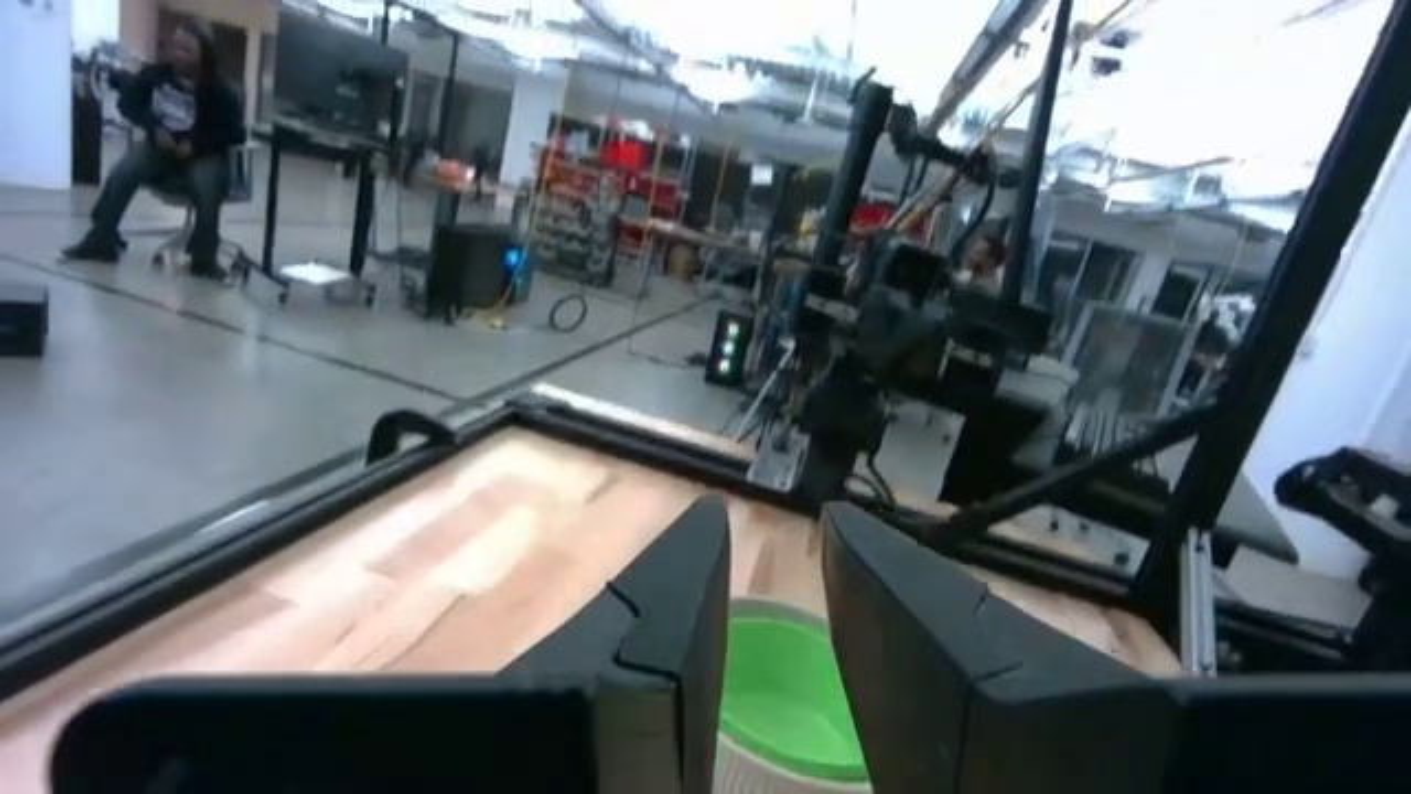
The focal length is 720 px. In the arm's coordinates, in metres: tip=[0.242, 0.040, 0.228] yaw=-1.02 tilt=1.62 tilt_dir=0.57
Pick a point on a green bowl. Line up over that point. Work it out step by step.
Green bowl: pixel (785, 695)
Going straight down, the gripper lands: below the picture
Error right in the picture ~ 0.094 m
Error up in the picture ~ 0.274 m
Picture right, in the arm's axes = (cos(yaw), sin(yaw)) = (cos(-1.02), sin(-1.02)) = (0.523, -0.852)
Picture up, in the arm's axes = (-sin(yaw), cos(yaw)) = (0.852, 0.523)
Move = error right * picture right + error up * picture up = 0.094 * (0.523, -0.852) + 0.274 * (0.852, 0.523) = (0.283, 0.063) m
Target = tip + move = (0.242, 0.040) + (0.283, 0.063) = (0.525, 0.103) m
Distance to move = sqrt(0.283**2 + 0.063**2) = 0.290 m
Lined up before moving (within 0.02 m)? 0.290 >= 0.02, so no
